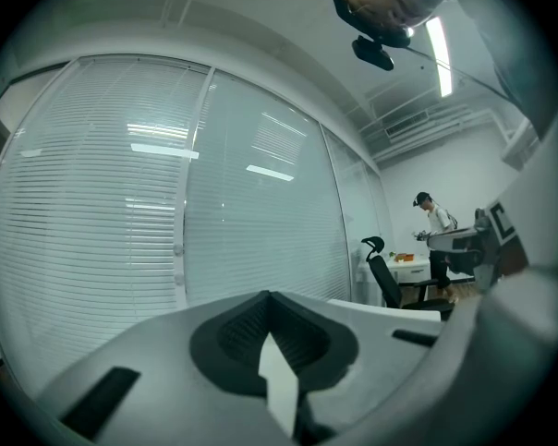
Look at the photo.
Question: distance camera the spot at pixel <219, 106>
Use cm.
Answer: ~57.1 cm

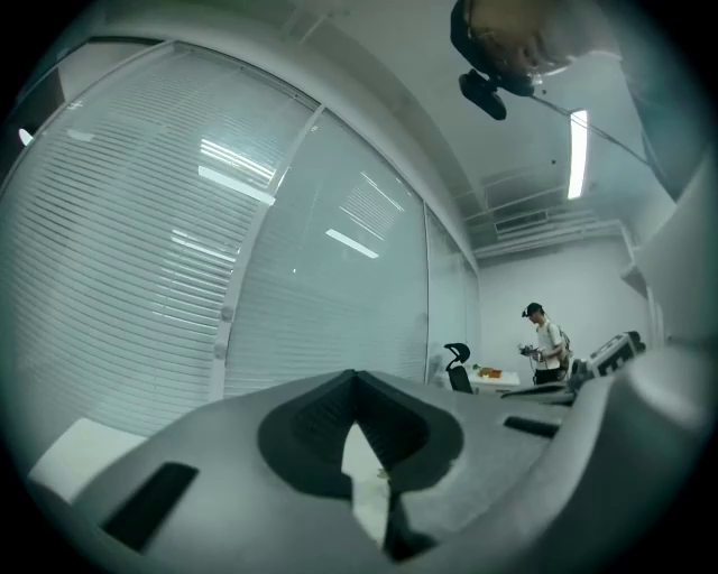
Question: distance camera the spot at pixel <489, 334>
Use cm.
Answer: ~239.3 cm

